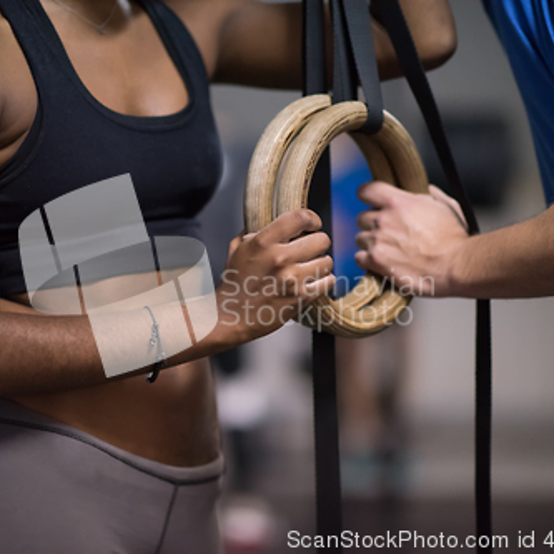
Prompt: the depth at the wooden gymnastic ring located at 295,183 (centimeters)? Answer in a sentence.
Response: It's 76.5 cm away.

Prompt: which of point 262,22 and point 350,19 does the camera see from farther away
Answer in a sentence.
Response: Point 262,22 is deeper.

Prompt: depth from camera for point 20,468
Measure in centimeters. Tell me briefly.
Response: 80.5 cm from the camera.

